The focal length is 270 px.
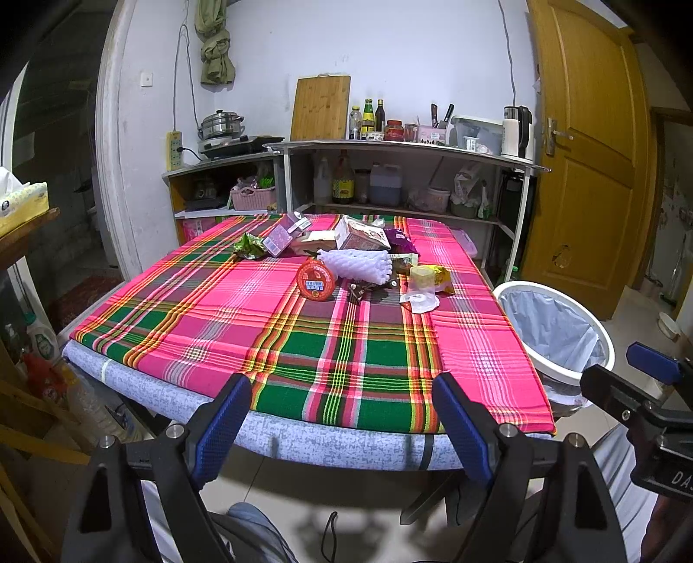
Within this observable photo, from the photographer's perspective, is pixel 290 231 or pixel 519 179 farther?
pixel 519 179

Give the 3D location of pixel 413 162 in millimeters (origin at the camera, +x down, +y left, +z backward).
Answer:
(-763, -379, -1270)

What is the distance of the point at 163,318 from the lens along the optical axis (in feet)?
0.914

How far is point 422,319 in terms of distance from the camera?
279 mm

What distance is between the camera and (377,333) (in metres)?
0.262

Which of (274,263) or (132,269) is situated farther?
(132,269)

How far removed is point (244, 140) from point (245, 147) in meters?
0.038

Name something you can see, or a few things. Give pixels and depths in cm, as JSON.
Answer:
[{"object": "steel lidded pot", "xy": [221, 125], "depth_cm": 119.2}, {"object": "upright wooden cutting board", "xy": [321, 106], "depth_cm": 116.4}, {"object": "white electric kettle", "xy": [515, 130], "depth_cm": 70.4}]

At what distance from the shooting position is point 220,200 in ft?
4.009

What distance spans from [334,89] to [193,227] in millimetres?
1112

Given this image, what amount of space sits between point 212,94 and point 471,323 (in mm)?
1979

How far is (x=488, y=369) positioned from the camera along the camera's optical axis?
0.214 meters

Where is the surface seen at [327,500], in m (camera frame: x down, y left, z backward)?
(0.478, 0.039, -0.513)

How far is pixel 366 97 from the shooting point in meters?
1.129

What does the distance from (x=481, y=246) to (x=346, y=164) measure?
35.82 inches

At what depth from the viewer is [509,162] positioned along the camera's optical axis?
0.788 metres

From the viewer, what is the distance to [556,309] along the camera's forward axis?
0.389 meters

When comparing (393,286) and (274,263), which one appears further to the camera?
(274,263)
